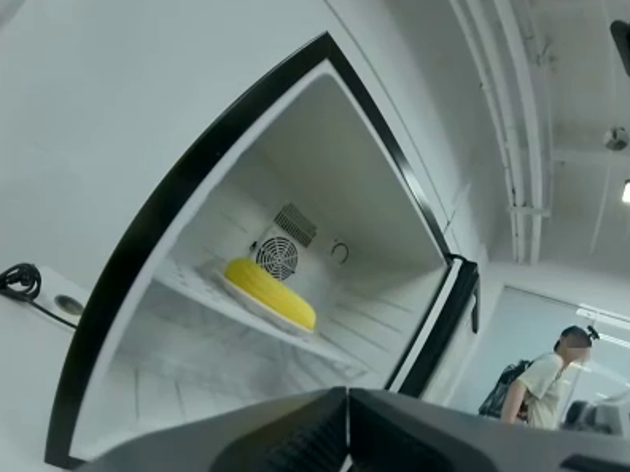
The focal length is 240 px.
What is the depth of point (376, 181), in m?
0.307
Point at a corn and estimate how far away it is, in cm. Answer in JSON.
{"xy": [244, 272], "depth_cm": 30.8}
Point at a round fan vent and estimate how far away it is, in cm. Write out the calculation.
Pixel: (279, 256)
Endpoints: (256, 258), (296, 258)
Apparent span = 296 - 256 = 40 px
Physical span ~ 7.3 cm
Distance from the camera = focal length * physical span / apparent span = 240 * 7.3 / 40 = 43.8 cm
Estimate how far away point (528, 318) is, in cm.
243.8
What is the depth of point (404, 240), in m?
0.411
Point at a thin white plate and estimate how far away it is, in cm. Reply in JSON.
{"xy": [261, 310], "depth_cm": 27.3}
